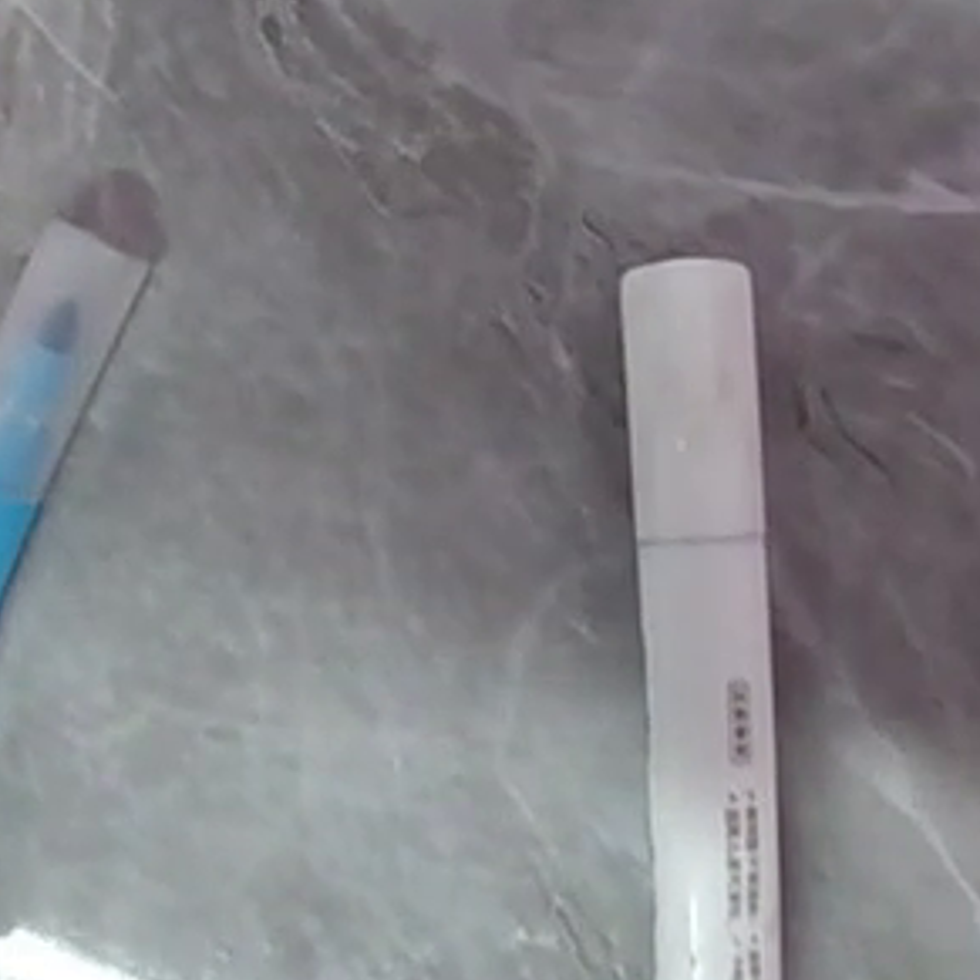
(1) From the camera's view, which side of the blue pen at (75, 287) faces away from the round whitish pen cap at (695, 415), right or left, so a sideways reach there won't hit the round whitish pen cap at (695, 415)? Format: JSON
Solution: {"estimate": "left"}
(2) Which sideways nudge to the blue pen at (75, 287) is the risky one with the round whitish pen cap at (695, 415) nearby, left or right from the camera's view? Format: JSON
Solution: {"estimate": "right"}
